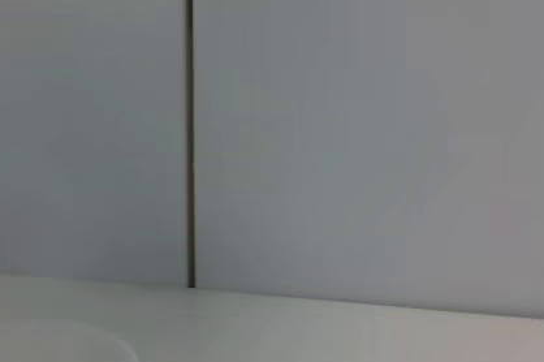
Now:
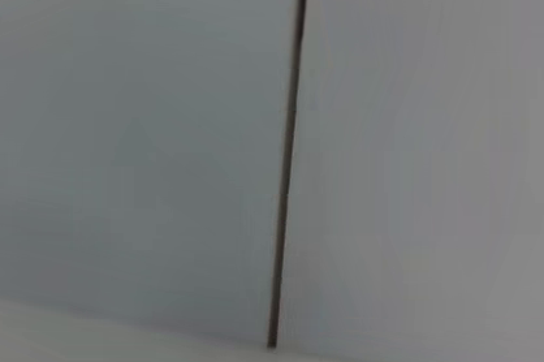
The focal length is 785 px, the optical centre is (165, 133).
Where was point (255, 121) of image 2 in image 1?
[159, 102]
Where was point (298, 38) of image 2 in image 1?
[189, 26]
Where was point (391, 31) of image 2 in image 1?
[267, 15]
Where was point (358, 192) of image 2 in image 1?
[253, 156]
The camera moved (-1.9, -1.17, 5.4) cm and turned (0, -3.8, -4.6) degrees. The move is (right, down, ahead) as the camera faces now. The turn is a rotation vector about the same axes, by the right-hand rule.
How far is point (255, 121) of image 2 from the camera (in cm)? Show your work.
Same point in image 1: (159, 102)
Lens distortion: small
With the camera's turn undone = (159, 102) rotated by (0, 3.8, 4.6) degrees = (214, 104)
Disparity in x = 214 − 255 = -41 px
Pixels from centre = 214 − 165 = 49 px
Depth = (focal length × move right − pixels from centre × move ahead) ÷ disparity = (785 × (-1.9) − 49 × 5.4) ÷ (-41) = (-1491.5 − 264.6) ÷ (-41) = -1756.1 ÷ (-41) = 42.8 cm
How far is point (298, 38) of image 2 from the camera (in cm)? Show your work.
Same point in image 1: (189, 26)
Lens distortion: small
With the camera's turn undone = (189, 26) rotated by (0, 3.8, 4.6) degrees = (250, 30)
Disparity in x = 250 − 298 = -48 px
Pixels from centre = 250 − 165 = 85 px
Depth = (focal length × move right − pixels from centre × move ahead) ÷ disparity = (785 × (-1.9) − 85 × 5.4) ÷ (-48) = (-1491.5 − 459) ÷ (-48) = -1950.5 ÷ (-48) = 40.6 cm
